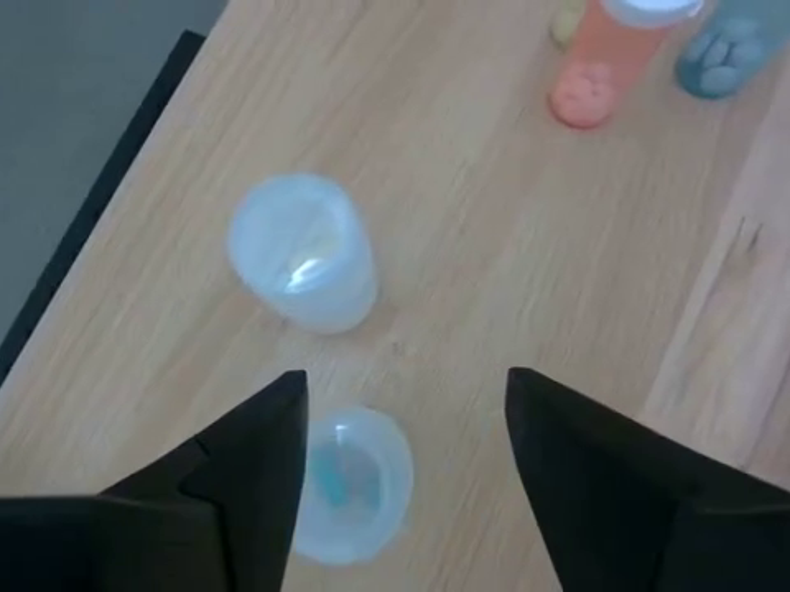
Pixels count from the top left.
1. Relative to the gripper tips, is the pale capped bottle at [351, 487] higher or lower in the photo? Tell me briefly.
The pale capped bottle at [351, 487] is lower in the photo.
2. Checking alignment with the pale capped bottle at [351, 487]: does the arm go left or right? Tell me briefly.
From what I can see, left.
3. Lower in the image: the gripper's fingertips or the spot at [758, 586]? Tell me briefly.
The spot at [758, 586] is lower in the image.
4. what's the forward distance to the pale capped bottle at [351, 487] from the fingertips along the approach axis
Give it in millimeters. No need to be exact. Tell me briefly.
41 millimetres or so.
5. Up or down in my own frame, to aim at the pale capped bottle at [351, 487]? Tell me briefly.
In the picture, down.
